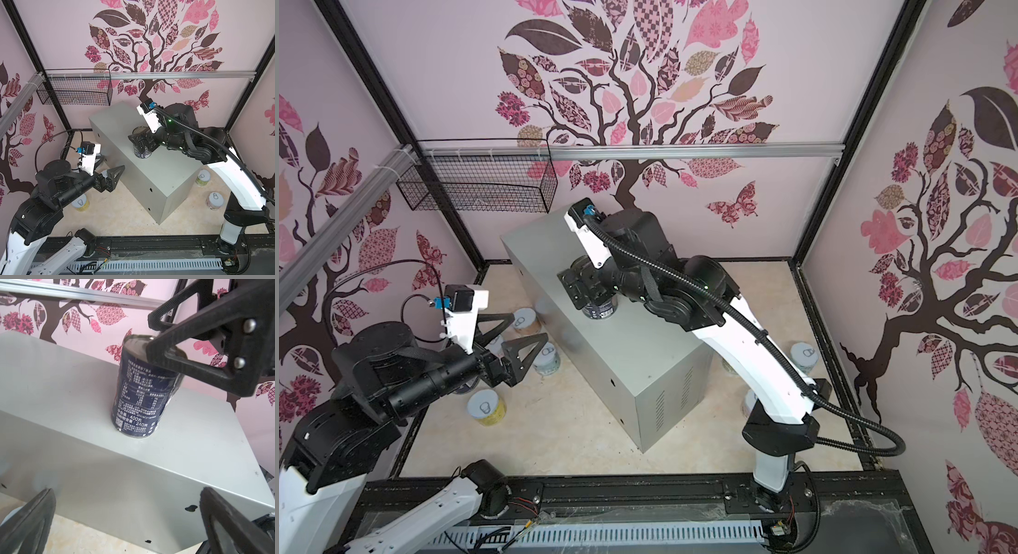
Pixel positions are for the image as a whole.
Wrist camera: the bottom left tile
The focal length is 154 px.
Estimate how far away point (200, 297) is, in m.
0.174
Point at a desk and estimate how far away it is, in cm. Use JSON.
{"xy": [23, 378], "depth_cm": 25.1}
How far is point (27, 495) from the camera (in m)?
0.386
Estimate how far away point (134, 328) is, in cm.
80.6
